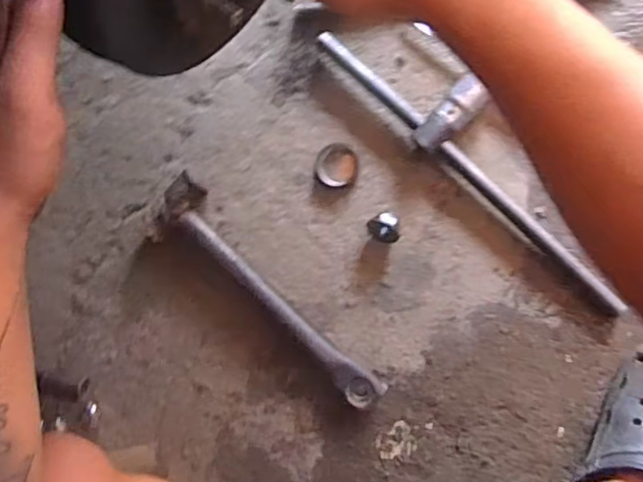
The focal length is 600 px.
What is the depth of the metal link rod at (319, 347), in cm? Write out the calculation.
Edge pixels: (168, 187), (379, 397)
Physical size ≈ 34.9 cm
Size in the image = √((379 - 168)² + (397 - 187)²) = 298 px
Distance = focal length × physical size / size in the image = 600 × 34.9 / 298 = 70.3 cm
